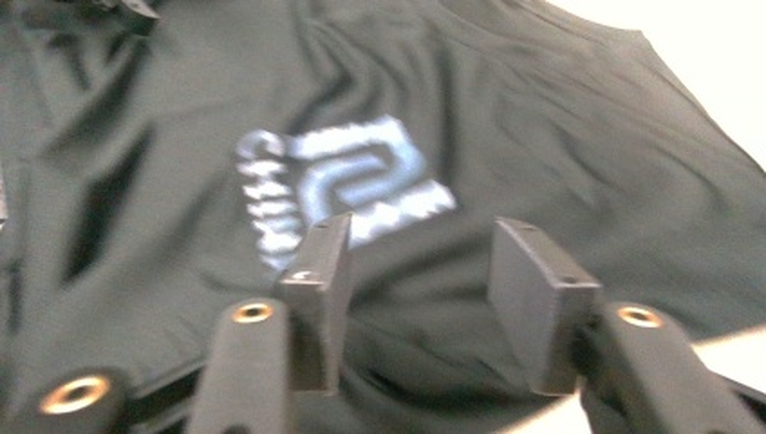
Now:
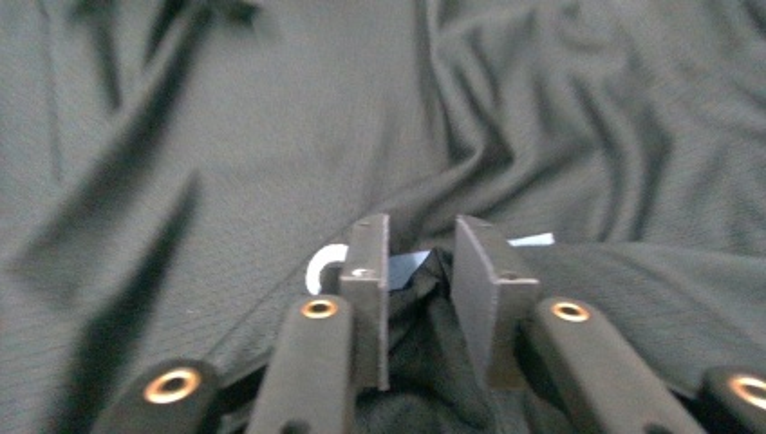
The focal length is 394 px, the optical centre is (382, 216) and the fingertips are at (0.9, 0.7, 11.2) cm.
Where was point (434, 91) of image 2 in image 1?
[310, 57]
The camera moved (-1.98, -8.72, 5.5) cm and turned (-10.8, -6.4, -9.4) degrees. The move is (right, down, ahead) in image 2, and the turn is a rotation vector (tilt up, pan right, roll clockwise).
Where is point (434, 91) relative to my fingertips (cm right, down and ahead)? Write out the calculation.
Same point in image 1: (310, 57)
Lens distortion: small
Corrected for the turn = (310, 57) rotated by (10.8, 6.4, 9.4) degrees = (385, -42)
Parallax in y = -42 - 91 = -133 px
Pixels from centre = -42 - 216 = -258 px
Depth = (focal length * move down - pixels from centre * move ahead) / parallax = (394 * (-8.72) - (-258) * 5.5) / (-133) = (-3435.68 - (-1419)) / (-133) = -2016.68 / (-133) = 15.2 cm
Right of the camera = (x - centre x) * depth / focal length = (434 - 382) * 15.2 / 394 = 2.0 cm
Down from the camera = (y - centre y) * depth / focal length = (91 - 216) * 15.2 / 394 = -4.8 cm
Offset = (right, down, depth) - fingertips = (2.0, -4.8, 15.2) - (0.9, 0.7, 11.2) = (1.1, -5.5, 4.0) cm
If I closed now, would that point be between the fingertips? no
